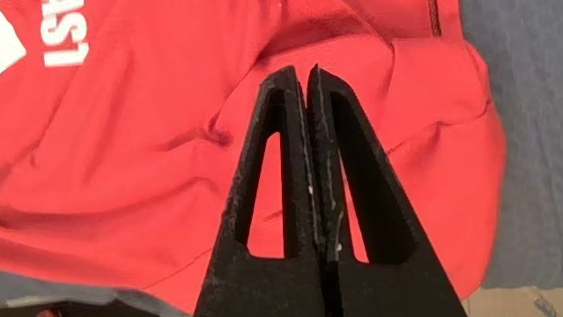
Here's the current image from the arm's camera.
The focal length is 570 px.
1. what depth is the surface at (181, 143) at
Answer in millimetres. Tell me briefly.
Looks like 266 mm.
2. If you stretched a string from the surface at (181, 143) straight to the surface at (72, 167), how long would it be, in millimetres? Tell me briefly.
Around 55 mm, point to point.
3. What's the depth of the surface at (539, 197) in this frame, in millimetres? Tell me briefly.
272 mm, roughly.
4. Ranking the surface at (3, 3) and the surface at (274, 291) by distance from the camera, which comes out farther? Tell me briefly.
Looks like the surface at (3, 3).
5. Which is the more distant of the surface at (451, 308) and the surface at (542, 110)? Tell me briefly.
Probably the surface at (542, 110).
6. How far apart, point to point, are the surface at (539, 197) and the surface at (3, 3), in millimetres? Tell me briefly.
I'd say 270 mm.
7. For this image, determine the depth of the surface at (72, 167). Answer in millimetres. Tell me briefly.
Its depth is about 271 mm.
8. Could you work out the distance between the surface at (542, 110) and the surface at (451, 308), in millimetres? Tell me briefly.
Best guess: 204 mm.
